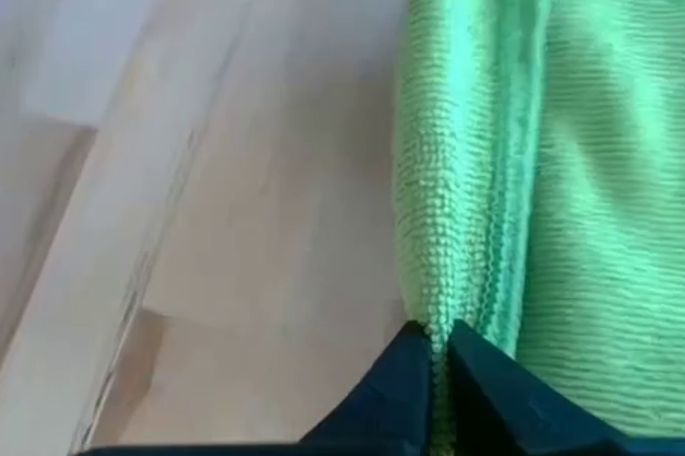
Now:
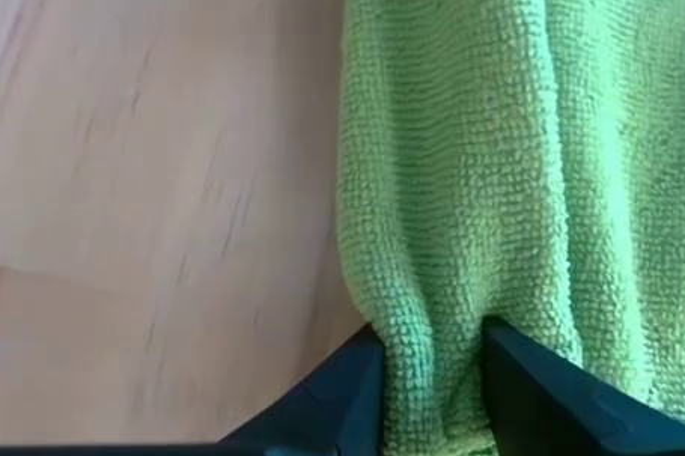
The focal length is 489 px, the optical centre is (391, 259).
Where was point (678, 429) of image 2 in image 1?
on the gripper
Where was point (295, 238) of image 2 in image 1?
hidden
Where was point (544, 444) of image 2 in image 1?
on the gripper
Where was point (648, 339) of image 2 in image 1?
out of view
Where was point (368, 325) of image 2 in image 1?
on the gripper
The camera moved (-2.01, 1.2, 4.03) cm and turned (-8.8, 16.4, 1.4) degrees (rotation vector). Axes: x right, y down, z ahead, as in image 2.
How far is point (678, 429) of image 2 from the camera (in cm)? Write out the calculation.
In image 1: it moves with the camera, so can't triangulate
Depth by eye ≈ 6.2 cm
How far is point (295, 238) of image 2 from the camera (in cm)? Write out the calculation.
In image 1: hidden, so can't triangulate
Depth by eye ≈ 10.1 cm
